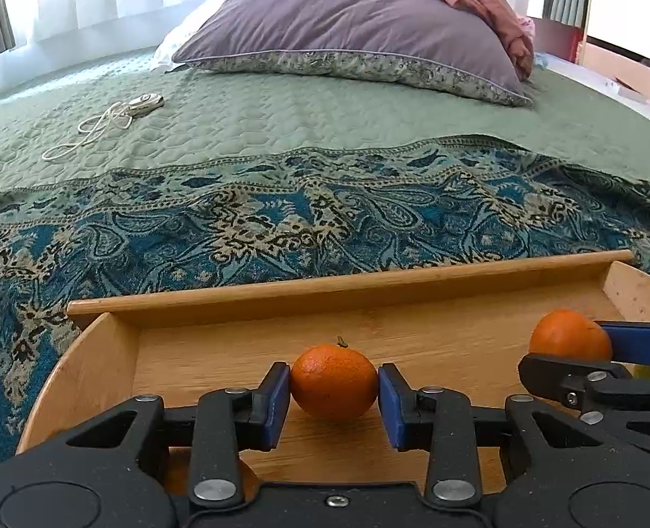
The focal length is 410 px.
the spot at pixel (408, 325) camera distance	8.2 inches.
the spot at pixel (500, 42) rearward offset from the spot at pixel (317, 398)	21.2 inches.
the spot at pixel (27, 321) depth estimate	8.0 inches.
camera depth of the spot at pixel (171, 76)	28.8 inches.
